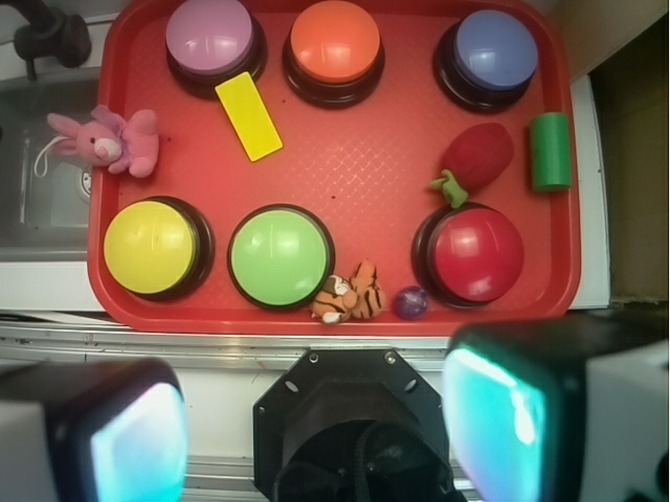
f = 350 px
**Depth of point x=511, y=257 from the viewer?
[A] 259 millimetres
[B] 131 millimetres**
A

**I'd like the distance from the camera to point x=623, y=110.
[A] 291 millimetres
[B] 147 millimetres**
A

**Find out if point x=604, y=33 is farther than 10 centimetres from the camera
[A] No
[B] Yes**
B

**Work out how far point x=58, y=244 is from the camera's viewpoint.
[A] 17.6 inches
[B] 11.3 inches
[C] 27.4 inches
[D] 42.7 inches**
B

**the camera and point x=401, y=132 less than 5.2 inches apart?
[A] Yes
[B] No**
B

